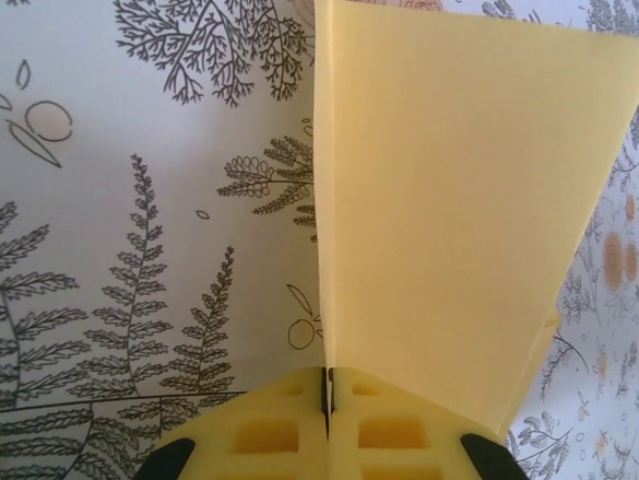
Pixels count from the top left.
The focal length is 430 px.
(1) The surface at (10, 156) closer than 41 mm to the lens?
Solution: No
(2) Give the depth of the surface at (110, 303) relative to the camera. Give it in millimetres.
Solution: 83 mm
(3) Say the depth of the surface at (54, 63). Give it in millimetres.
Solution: 77 mm
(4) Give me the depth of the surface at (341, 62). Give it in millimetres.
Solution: 105 mm
